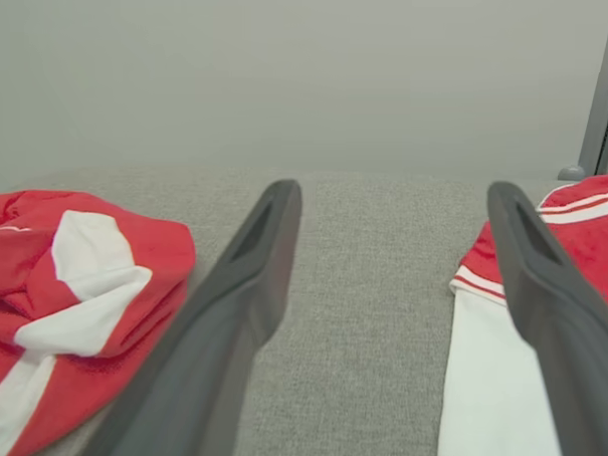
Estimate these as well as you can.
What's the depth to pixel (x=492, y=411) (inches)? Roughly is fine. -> Somewhere near 8 inches.
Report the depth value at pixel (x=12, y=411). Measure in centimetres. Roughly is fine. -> The depth is 23 centimetres.
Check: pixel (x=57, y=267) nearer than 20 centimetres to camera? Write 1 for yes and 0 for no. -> 0
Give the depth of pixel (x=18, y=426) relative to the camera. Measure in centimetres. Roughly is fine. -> Around 22 centimetres.
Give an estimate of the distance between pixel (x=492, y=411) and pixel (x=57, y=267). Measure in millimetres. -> Around 217 millimetres.
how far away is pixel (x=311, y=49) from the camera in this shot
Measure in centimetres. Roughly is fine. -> Estimated at 66 centimetres.
